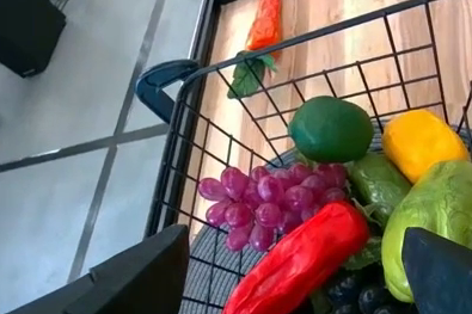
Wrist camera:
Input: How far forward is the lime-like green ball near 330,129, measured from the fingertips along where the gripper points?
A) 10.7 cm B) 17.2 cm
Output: B
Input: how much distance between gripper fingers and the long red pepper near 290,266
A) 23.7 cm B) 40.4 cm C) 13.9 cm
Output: C
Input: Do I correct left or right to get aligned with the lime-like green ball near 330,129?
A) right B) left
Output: A
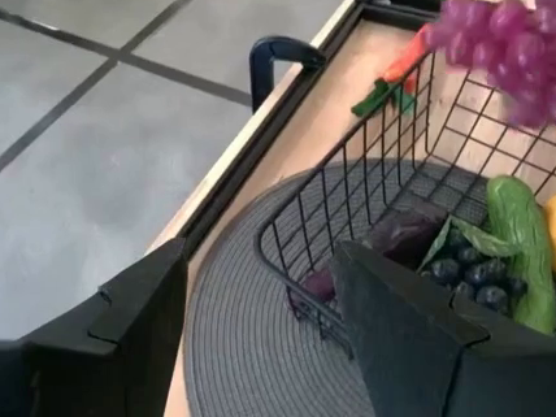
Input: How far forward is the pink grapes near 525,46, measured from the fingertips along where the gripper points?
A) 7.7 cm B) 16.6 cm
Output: B
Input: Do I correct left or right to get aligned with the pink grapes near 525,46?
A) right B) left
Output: A
